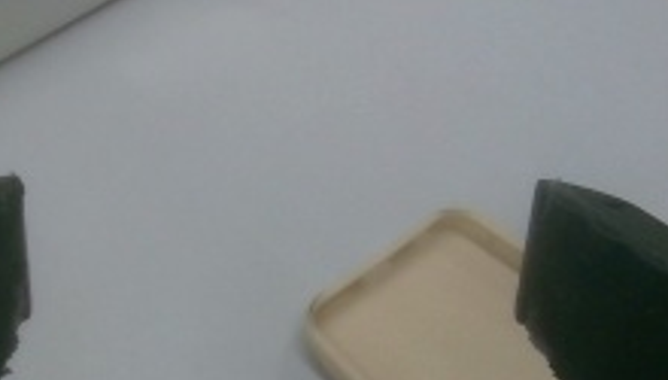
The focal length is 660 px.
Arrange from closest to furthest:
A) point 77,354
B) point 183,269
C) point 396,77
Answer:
1. point 77,354
2. point 183,269
3. point 396,77

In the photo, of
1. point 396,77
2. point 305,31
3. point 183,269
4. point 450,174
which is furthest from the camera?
point 305,31

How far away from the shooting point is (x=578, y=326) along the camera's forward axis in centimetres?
9.4

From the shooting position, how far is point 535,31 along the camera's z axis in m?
0.351

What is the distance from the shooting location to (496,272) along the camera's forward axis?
0.826ft

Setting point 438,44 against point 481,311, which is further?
point 438,44

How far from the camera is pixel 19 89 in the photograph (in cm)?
33.8

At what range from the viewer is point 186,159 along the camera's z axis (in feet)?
0.977

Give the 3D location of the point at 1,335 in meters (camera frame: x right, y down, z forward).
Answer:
(-0.043, 0.019, 0.079)

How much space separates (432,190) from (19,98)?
220mm

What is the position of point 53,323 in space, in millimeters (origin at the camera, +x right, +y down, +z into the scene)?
(-107, 52, 240)

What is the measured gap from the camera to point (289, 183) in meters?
0.285

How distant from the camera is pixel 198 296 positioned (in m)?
0.247

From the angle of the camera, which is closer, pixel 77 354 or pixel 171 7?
pixel 77 354

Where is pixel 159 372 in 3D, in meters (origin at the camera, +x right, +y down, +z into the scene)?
(-0.061, 0.064, 0.226)

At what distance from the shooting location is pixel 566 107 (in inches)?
12.24

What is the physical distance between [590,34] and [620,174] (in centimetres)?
9.6

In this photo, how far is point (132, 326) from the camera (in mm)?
239

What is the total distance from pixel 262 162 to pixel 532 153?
0.113m

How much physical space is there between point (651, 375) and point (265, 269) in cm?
18.5

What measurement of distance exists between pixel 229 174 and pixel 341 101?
68mm

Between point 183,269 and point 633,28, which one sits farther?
point 633,28
